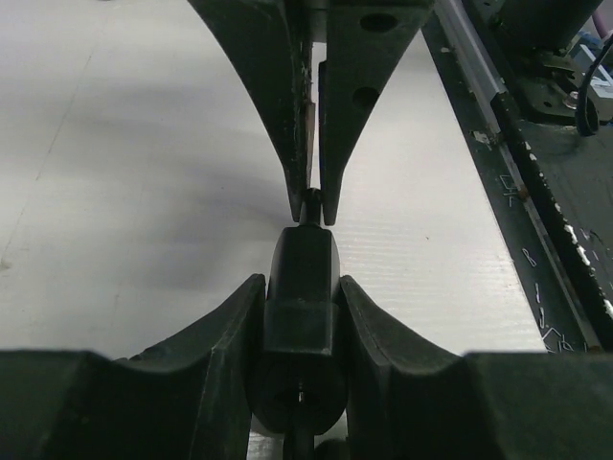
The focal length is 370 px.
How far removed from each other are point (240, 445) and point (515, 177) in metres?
0.245

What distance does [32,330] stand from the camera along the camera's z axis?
0.450 ft

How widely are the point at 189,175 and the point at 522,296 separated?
0.587 feet

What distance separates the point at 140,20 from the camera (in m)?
0.254

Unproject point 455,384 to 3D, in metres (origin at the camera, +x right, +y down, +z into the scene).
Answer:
(0.016, 0.017, 0.041)

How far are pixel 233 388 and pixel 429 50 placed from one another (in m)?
0.343

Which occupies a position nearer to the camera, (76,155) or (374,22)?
(374,22)

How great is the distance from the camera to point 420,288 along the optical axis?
0.177 meters

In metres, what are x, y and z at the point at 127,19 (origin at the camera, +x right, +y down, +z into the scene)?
(-0.124, -0.148, 0.252)

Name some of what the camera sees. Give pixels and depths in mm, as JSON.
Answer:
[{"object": "black barrel", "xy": [303, 322], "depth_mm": 96}]

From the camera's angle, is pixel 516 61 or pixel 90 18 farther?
pixel 516 61

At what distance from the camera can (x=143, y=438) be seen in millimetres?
49

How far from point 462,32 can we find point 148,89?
10.92 inches

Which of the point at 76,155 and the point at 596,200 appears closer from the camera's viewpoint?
the point at 76,155

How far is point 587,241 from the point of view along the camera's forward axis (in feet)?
0.695

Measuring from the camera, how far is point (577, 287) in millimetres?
205

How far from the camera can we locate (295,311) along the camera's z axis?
9.9 centimetres

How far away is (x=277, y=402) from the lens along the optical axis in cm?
9.8
